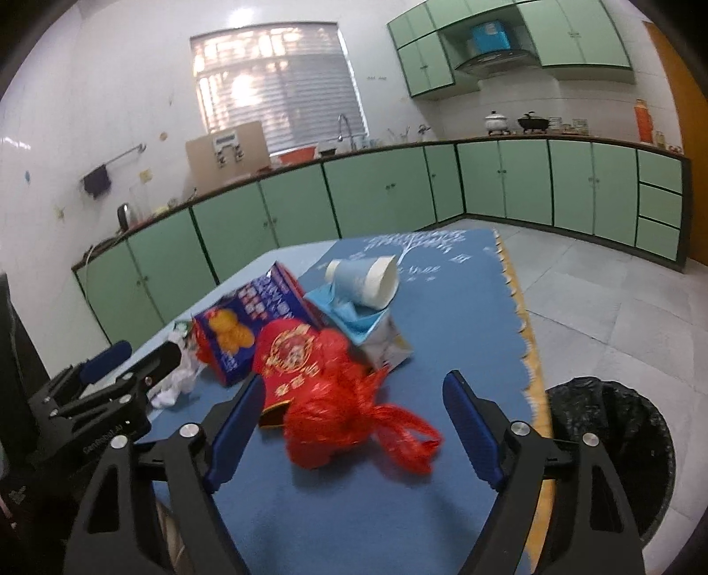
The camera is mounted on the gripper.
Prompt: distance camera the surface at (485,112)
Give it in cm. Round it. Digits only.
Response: 207

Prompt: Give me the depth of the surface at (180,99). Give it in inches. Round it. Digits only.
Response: 53

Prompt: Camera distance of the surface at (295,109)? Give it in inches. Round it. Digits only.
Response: 73

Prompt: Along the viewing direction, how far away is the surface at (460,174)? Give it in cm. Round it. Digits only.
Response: 226

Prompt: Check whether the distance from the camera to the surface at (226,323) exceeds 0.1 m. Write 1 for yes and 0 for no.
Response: 1

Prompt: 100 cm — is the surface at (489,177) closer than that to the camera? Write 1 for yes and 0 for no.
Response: 0

